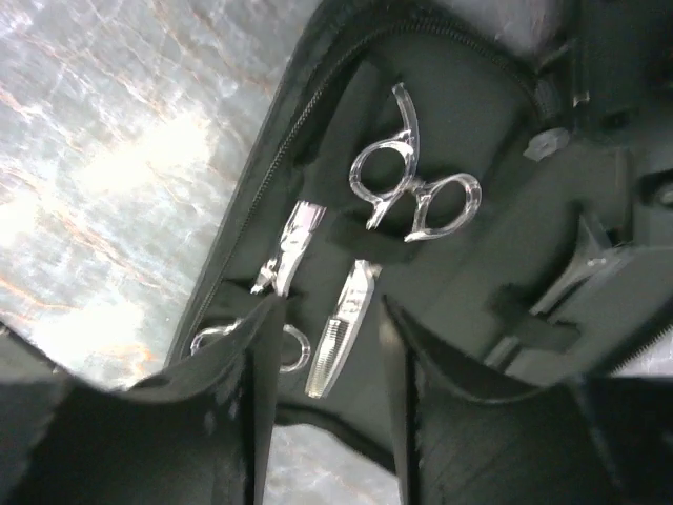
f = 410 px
Query: Calculate the distance from point (248,340) to the black clip @ (549,299). (in centimeters)
Result: From point (248,340) to the black clip @ (549,299) it is 15.1 centimeters.
Query: What is the distance between the camera and the black clip @ (549,299)? (in centimeters)
Result: The distance from the camera to the black clip @ (549,299) comes out to 19.2 centimeters.
Query: Point (448,296) to point (353,448), how far? (in centimeters)
Result: In the real scene, point (448,296) and point (353,448) are separated by 13.3 centimeters, point to point.
Query: Guess how far point (221,149) is from the lens. (in centimeters)
Result: Point (221,149) sits 15.2 centimeters from the camera.
Query: Depth to point (448,296), please. (in centimeters)
Result: The distance between the lens and point (448,296) is 20.1 centimeters.
Query: How far does point (248,340) lie from the point of view of this shot? (in centimeters)
Result: Along the camera's viewing axis, point (248,340) is 10.4 centimeters out.
Query: Say which is more distant from the camera: point (455,58) or point (566,187).
Result: Measured from the camera, the farther of point (455,58) and point (566,187) is point (566,187).
